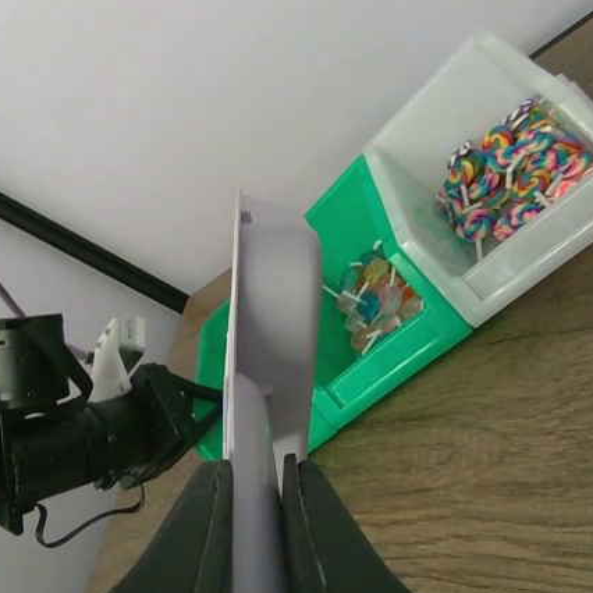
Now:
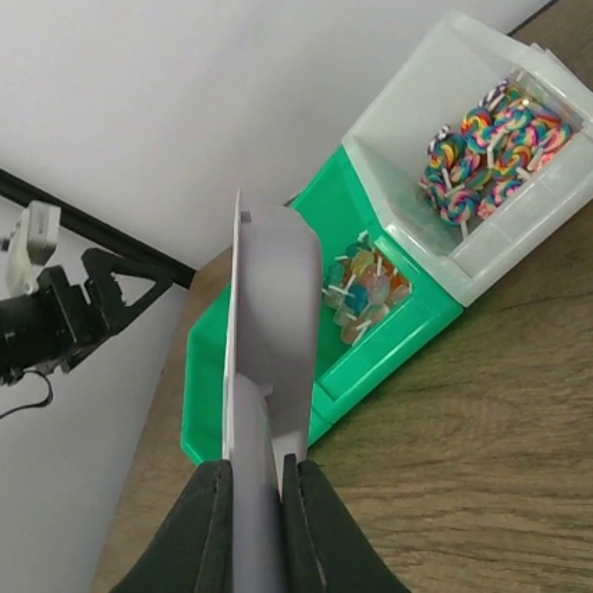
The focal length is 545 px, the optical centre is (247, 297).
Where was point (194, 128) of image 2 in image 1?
[192, 158]
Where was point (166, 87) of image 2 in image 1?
[167, 117]
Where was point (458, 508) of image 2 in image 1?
[451, 535]
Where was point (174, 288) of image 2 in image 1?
[166, 312]
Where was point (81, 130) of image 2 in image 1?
[81, 156]
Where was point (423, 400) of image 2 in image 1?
[417, 429]
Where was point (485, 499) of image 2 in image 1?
[477, 526]
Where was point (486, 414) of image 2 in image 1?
[477, 443]
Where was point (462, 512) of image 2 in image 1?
[455, 539]
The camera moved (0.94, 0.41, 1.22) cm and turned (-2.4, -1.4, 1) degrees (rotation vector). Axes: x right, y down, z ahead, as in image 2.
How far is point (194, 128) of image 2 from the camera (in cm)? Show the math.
Match in image 1: (192, 158)
Lens distortion: small
Corrected for the turn = (192, 158) rotated by (2.4, 1.4, -1) degrees = (202, 135)
Shift in x = 202 - 194 = 8 px, too small to triangulate
Estimated depth ~ 67.3 cm
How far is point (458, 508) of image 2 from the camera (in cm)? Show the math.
Match in image 1: (451, 535)
Lens distortion: small
Corrected for the turn = (451, 535) rotated by (2.4, 1.4, -1) degrees = (467, 507)
Shift in x = 467 - 458 = 9 px, too small to triangulate
Estimated depth ~ 29.1 cm
